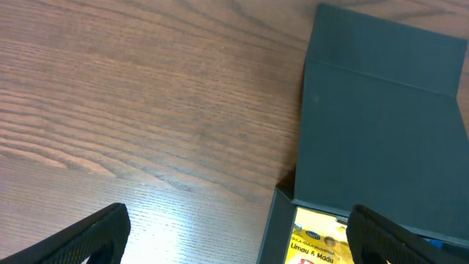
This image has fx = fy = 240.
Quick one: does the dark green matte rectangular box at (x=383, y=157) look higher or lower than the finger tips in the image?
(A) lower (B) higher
(B) higher
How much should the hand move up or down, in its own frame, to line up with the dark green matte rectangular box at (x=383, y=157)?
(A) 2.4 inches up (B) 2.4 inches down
(B) 2.4 inches down
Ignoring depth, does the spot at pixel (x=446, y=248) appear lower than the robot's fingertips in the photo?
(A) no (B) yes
(B) yes
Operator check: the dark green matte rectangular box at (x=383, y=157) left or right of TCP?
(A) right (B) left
(A) right
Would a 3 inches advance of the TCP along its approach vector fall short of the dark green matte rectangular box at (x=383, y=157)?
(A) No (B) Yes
(B) Yes
